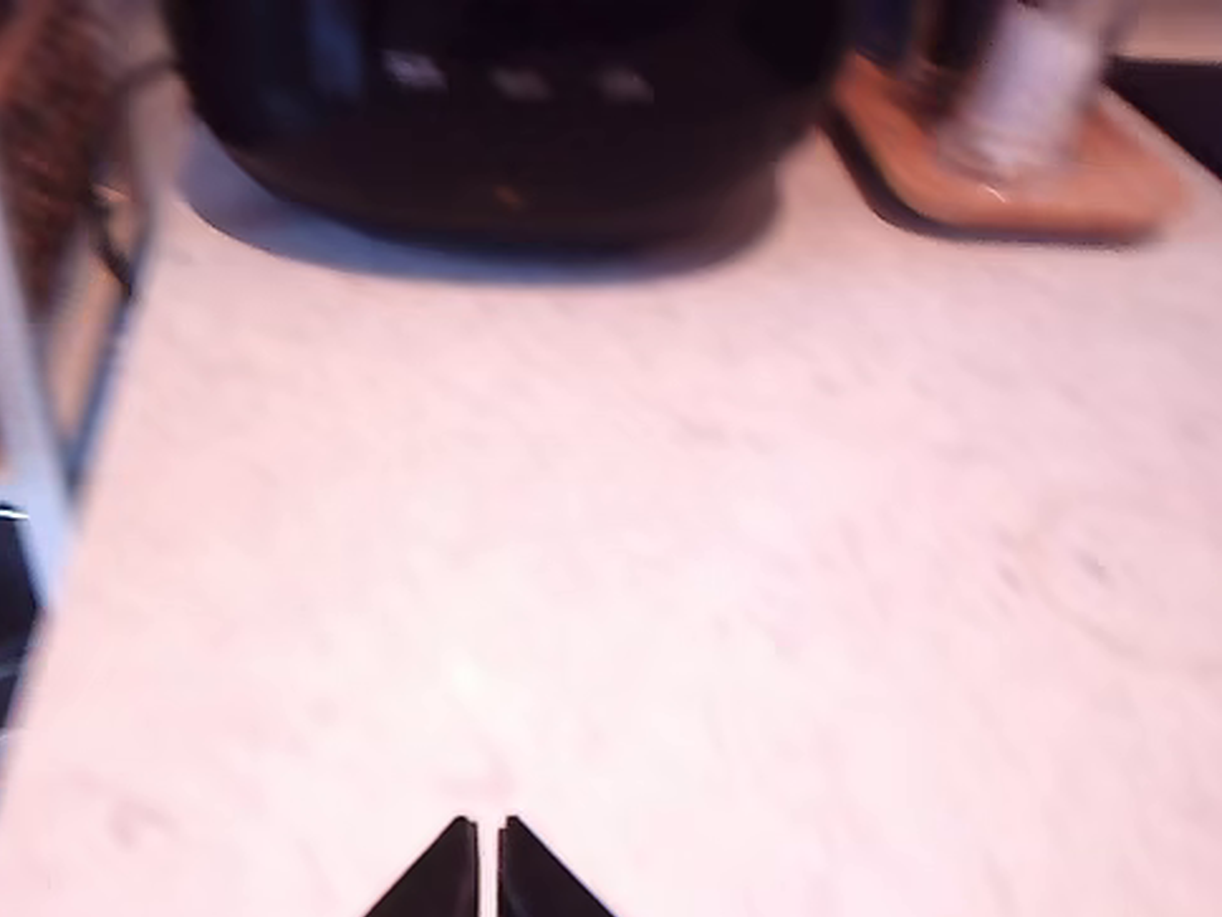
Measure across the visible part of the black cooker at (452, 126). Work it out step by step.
Physical size ≈ 19.8 cm
Opposite edges: (210, 126), (806, 126)
Size in the image = 806 − 210 = 596 px
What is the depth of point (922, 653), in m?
0.282
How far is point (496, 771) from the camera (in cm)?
24.8
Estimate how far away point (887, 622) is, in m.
0.289
